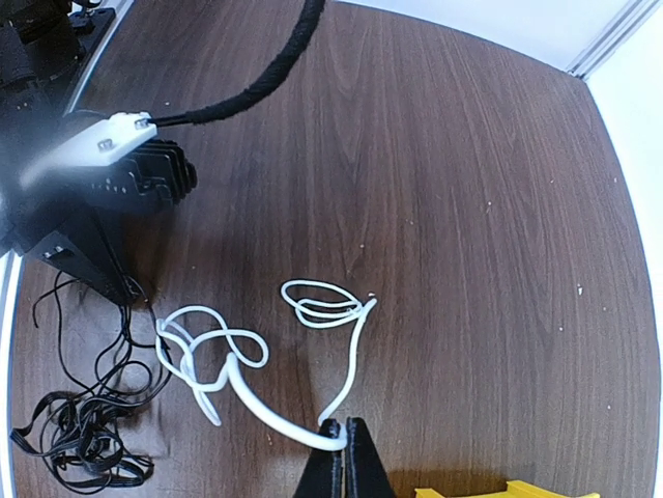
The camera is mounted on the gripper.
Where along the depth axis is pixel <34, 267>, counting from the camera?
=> Somewhere near 21.0 cm.
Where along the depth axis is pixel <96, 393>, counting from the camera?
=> Somewhere near 19.6 cm.
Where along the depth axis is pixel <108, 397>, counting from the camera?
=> Somewhere near 19.4 cm.
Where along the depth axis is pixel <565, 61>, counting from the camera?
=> Somewhere near 48.6 cm.
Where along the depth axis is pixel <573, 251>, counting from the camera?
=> Somewhere near 32.4 cm.
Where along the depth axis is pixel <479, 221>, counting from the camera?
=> Somewhere near 30.5 cm.
